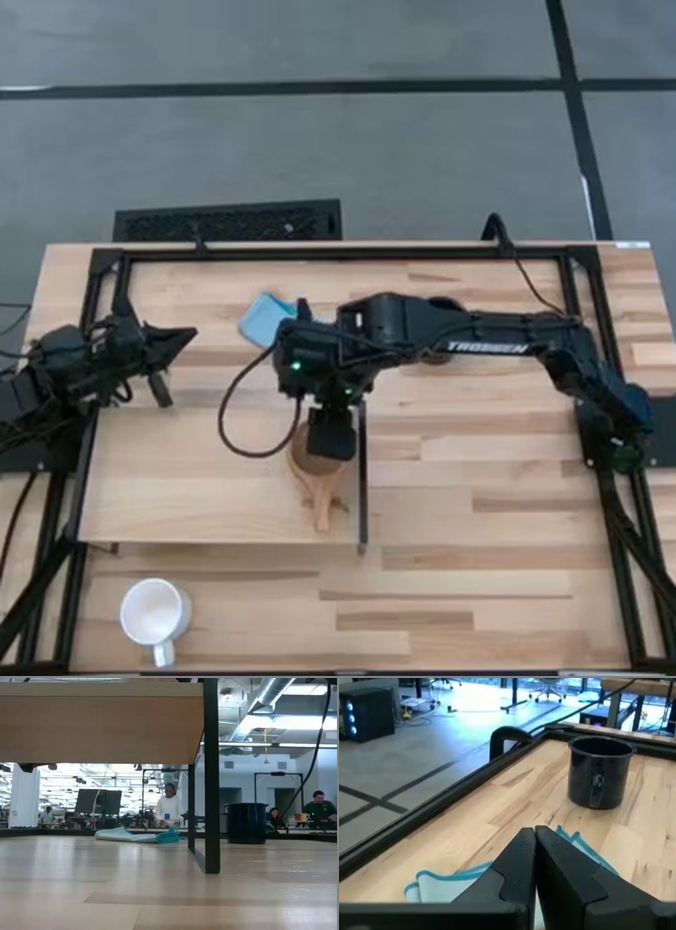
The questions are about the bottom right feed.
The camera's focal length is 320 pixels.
A gripper closing on the black mug seen at (601,771) needs an opening of about 8.7 centimeters.
